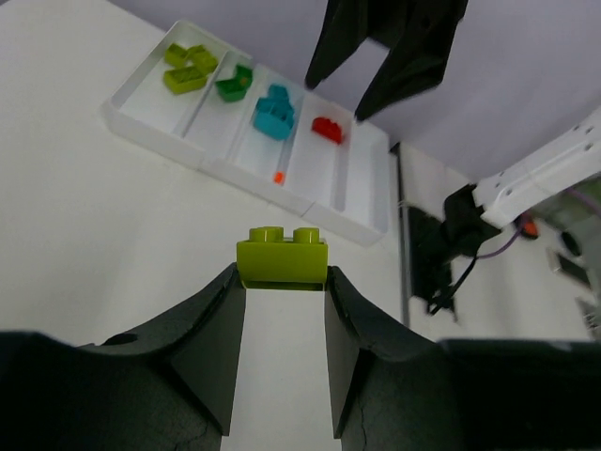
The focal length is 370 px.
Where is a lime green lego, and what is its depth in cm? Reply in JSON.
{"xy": [276, 262], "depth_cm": 12.7}
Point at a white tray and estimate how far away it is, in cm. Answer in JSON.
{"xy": [334, 187], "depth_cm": 63.5}
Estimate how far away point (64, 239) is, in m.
0.390
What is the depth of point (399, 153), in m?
0.799
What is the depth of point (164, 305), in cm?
40.4
